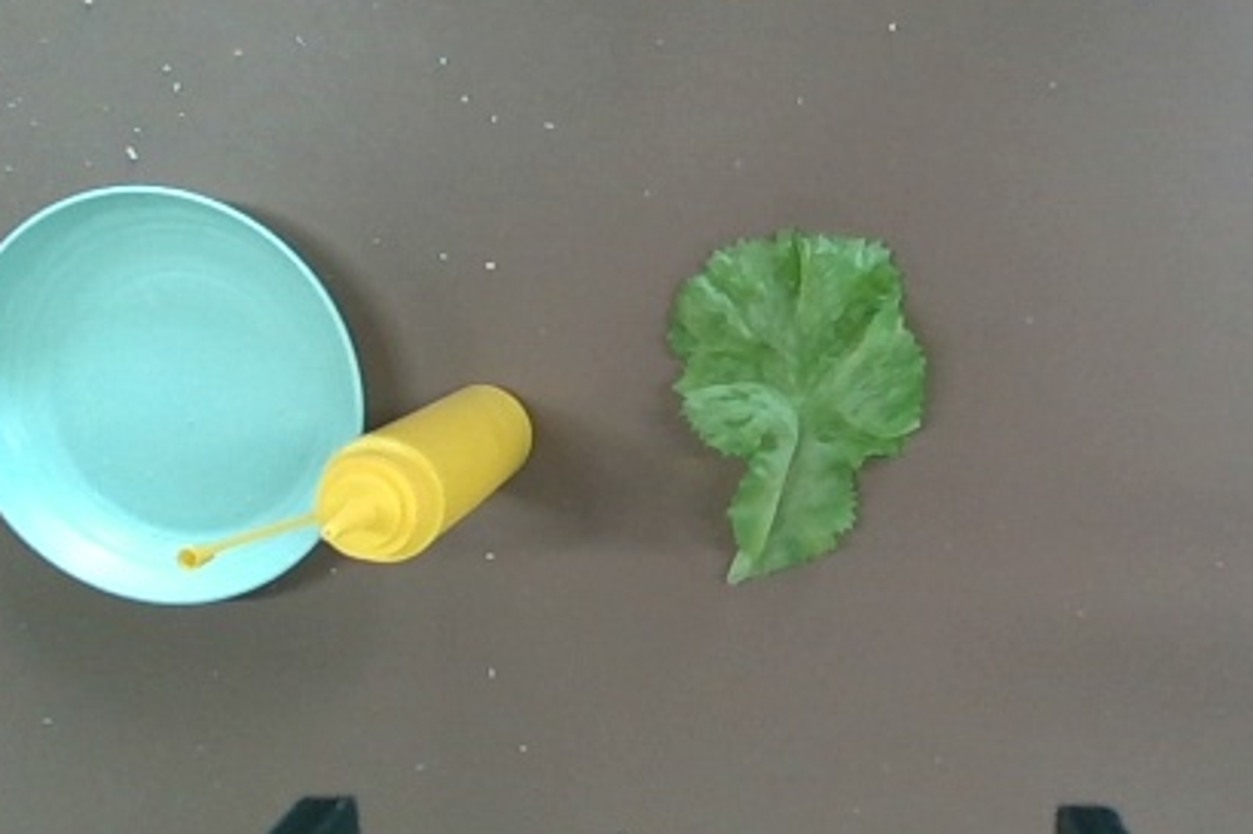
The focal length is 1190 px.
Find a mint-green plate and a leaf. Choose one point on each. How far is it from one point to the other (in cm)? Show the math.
Mint-green plate: pixel (154, 358), depth: about 57.0 cm
Leaf: pixel (799, 352), depth: about 54.9 cm
Difference across the image: about 31.2 cm
Depth difference = 57.0 - 54.9 = 2.1 cm
Total distance = sqrt(difference across the image^2 + depth difference^2) = sqrt(31.2^2 + 2.1^2) = 31.3 cm
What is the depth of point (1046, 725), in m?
0.583
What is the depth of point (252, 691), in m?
0.600
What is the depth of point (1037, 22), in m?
0.530
